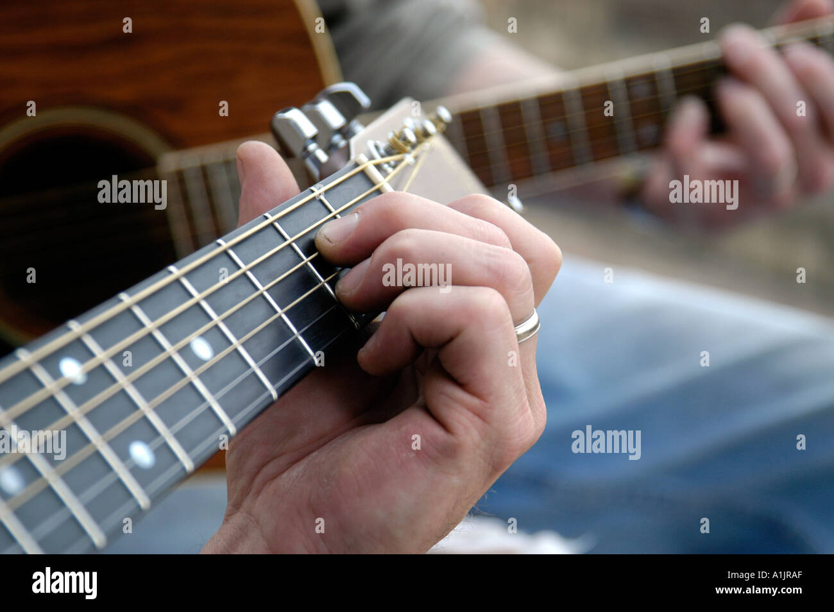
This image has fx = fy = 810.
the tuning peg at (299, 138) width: 0.017 m.
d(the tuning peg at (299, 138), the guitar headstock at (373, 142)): 0.029 m.
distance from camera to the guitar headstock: 0.324 m.
